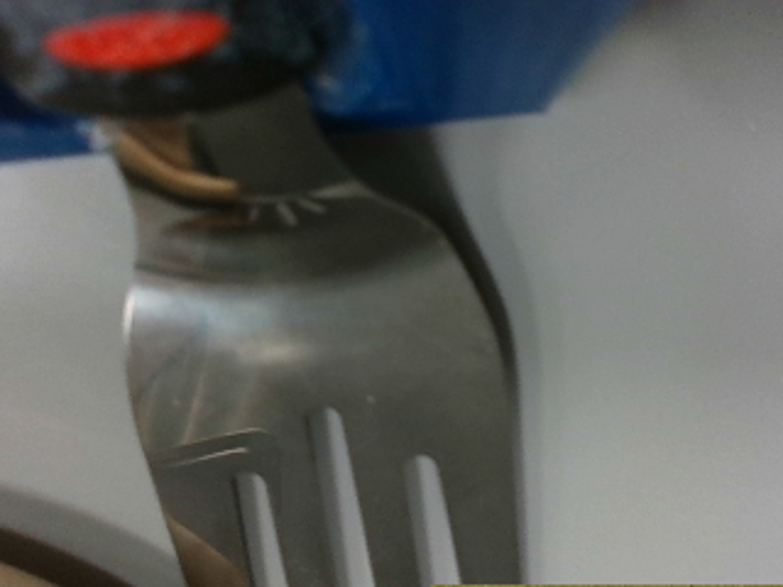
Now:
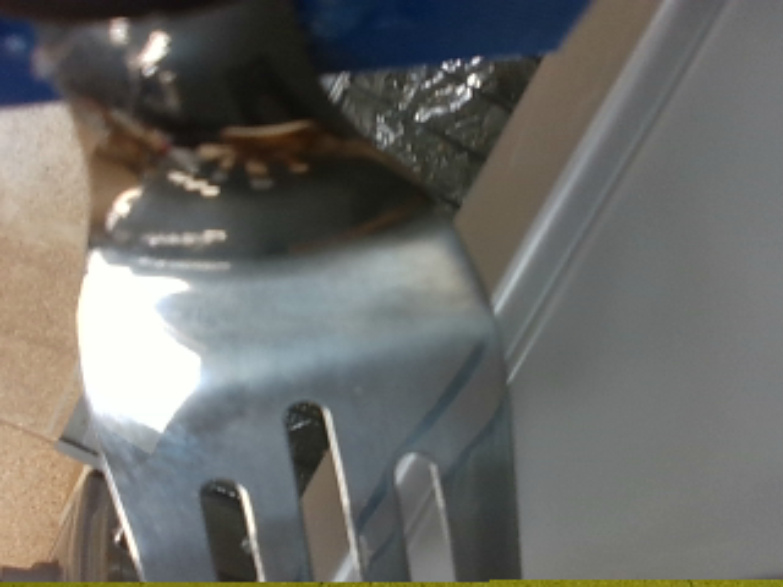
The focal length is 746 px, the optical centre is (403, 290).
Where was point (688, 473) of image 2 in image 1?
out of view
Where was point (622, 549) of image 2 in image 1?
out of view
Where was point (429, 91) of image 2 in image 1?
out of view
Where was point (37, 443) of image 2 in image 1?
out of view
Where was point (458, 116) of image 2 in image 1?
out of view
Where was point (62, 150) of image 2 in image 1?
out of view
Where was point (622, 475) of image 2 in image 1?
out of view
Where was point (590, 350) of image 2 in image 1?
out of view
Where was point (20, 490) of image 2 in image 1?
out of view
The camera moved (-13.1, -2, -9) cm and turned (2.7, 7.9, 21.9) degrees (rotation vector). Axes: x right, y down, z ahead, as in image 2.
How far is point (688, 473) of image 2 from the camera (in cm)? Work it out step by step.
Match in image 1: out of view, so can't triangulate
Depth by eye ≈ 16.1 cm
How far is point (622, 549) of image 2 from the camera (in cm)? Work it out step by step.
Match in image 1: out of view, so can't triangulate
Depth by eye ≈ 16.3 cm
